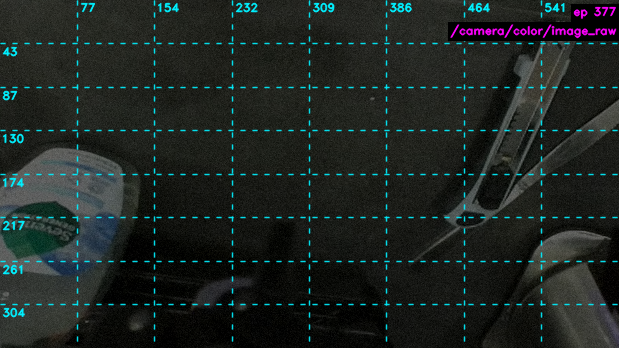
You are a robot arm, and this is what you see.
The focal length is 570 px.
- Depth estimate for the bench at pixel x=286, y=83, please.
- 37.9 cm
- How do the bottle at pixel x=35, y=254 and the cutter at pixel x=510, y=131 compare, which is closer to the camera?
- the bottle
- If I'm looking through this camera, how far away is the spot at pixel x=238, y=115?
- 39.3 cm
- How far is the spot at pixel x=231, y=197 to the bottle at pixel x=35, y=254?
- 14.8 cm
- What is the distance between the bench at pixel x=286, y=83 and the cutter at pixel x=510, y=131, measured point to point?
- 15.4 cm
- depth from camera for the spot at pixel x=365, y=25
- 35.8 cm
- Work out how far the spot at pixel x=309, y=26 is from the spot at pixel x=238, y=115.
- 8.0 cm
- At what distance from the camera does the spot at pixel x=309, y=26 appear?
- 35.8 cm
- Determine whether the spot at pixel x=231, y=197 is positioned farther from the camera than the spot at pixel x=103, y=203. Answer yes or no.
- yes
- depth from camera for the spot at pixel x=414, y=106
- 38.6 cm
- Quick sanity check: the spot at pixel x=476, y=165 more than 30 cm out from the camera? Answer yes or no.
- yes
